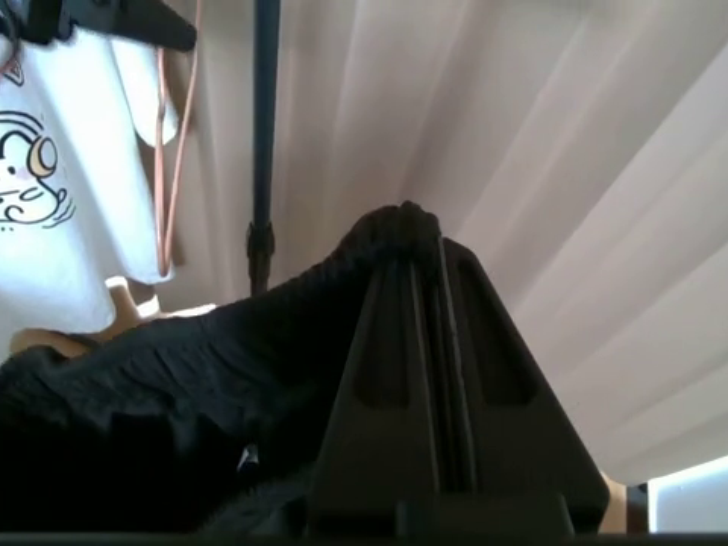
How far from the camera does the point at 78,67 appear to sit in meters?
0.653

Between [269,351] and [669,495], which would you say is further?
[669,495]

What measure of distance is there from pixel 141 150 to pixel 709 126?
0.812m

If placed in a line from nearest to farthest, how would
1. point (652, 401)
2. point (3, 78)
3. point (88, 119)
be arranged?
point (3, 78), point (88, 119), point (652, 401)

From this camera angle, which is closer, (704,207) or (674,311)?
(704,207)

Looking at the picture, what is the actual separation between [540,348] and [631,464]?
1.914 feet

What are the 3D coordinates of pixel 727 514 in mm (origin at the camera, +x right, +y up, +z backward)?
(796, -530, -1043)

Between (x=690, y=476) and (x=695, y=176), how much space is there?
36.59 inches

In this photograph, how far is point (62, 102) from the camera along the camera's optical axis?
2.219 ft

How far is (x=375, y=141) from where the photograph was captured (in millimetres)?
772

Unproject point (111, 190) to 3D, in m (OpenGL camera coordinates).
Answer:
(-0.410, 0.135, -0.831)

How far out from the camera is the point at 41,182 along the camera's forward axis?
2.326 feet

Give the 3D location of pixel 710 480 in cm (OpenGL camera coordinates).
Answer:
(81.6, -48.8, -112.4)

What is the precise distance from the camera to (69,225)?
791mm

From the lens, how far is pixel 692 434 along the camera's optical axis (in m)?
1.104

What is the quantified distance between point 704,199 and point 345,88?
508 millimetres

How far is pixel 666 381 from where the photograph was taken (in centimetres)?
98.4

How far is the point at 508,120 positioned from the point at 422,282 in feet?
2.016

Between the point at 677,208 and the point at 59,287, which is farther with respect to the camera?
the point at 59,287

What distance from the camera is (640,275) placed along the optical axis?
788 mm

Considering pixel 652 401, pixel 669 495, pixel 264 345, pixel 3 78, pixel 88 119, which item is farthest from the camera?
pixel 669 495

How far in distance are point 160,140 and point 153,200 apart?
0.581 ft

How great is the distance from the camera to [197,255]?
3.957ft
